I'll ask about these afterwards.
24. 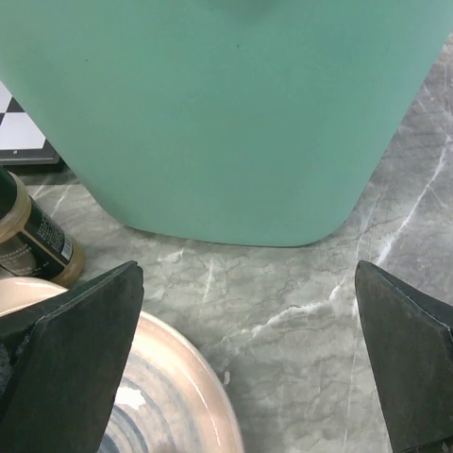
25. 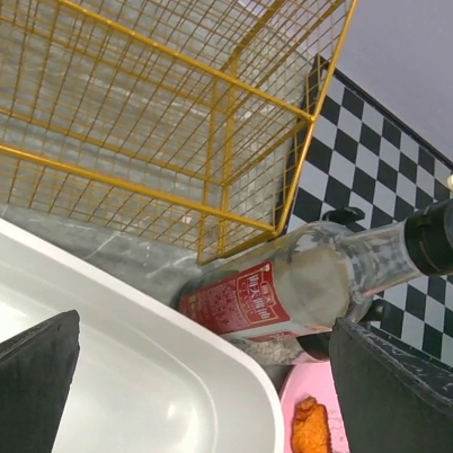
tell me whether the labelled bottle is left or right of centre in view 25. right
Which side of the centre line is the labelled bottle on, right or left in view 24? left
